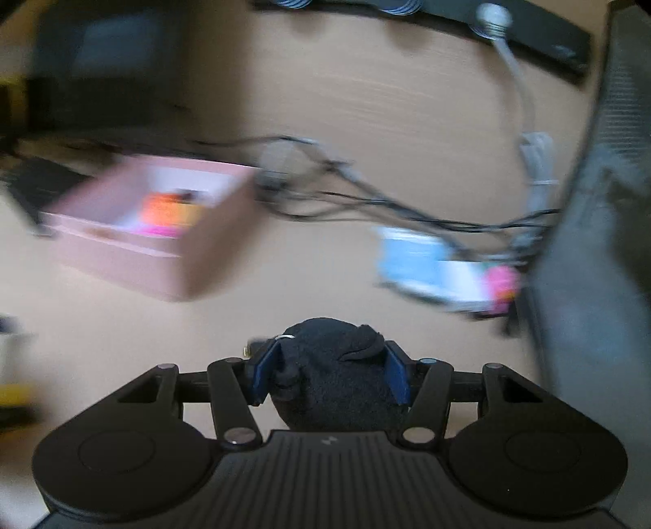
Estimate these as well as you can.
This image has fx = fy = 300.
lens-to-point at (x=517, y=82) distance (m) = 0.271
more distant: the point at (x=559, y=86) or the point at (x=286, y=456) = point at (x=559, y=86)
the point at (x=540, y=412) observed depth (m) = 0.055
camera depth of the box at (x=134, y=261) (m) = 0.233
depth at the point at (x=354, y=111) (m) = 0.378
